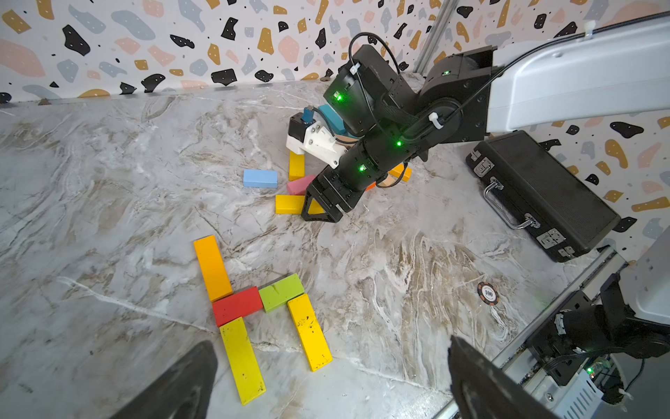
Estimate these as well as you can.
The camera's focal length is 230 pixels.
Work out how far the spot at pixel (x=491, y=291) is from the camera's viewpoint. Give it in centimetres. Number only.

42.9

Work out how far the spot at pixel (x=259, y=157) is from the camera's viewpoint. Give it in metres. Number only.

0.469

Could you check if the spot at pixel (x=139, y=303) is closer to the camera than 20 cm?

No

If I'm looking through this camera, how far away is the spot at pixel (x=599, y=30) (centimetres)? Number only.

18.2

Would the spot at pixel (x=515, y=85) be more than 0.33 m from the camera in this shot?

No

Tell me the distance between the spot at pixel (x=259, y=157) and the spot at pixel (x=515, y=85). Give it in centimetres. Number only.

40.3

